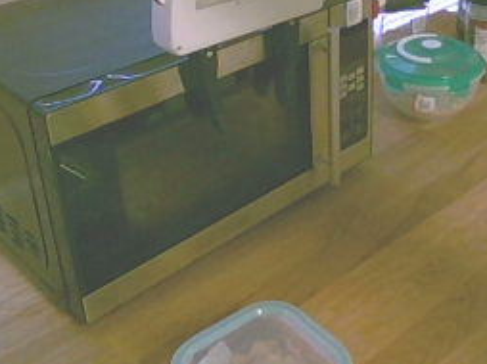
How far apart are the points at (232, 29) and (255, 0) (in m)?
0.04
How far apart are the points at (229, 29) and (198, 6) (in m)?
0.04
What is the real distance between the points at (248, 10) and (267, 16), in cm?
2.7
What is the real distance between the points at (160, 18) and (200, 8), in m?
0.04
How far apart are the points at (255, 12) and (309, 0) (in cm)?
7.3
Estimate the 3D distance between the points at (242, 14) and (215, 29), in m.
0.03
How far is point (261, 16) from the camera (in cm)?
76.2
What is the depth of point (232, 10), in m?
0.73
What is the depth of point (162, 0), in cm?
68.8
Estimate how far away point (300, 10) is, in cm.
79.9
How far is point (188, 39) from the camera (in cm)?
70.5
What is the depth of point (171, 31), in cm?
68.9
